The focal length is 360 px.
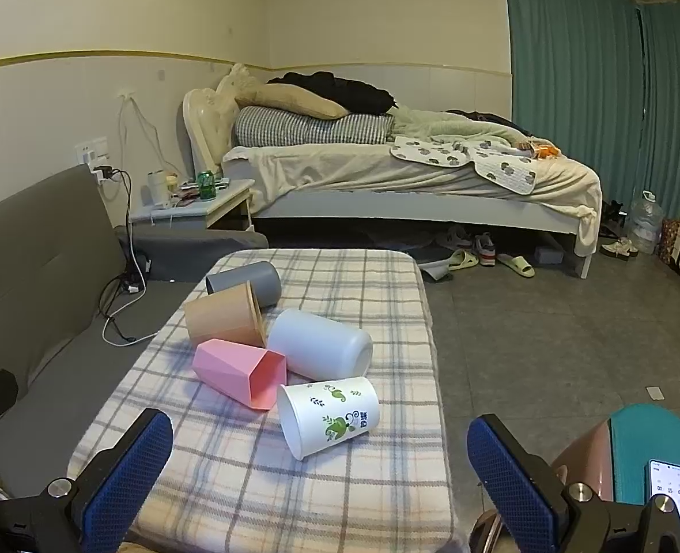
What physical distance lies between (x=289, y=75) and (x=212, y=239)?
4.813ft

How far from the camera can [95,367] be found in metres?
0.70

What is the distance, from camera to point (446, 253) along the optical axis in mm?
1907

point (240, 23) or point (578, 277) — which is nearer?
point (578, 277)

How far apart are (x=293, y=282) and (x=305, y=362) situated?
0.877ft

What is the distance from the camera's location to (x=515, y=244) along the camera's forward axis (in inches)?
75.57

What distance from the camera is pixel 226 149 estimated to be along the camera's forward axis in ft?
5.85

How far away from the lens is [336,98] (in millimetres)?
1788

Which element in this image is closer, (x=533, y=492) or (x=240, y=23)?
(x=533, y=492)

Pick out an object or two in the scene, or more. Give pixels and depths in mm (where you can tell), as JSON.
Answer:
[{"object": "curtains", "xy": [604, 96]}, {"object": "pink cup", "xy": [237, 370], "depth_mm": 335}, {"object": "tablecloth", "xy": [322, 499], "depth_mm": 262}, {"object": "tan cup", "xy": [221, 318], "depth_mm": 409}, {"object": "grey cup", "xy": [245, 274]}, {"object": "plain white cup", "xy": [318, 343], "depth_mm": 364}]

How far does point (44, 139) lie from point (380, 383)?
4.017 ft

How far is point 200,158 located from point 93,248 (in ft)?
2.96

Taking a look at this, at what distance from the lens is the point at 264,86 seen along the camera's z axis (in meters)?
1.94

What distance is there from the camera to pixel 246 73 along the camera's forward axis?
2.17m

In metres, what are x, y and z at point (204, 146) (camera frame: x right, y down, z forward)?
(-0.685, -0.685, 1.662)

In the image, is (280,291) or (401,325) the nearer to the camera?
(401,325)

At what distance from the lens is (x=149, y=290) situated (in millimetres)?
1026

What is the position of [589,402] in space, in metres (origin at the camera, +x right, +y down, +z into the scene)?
(0.853, 0.396, 0.929)
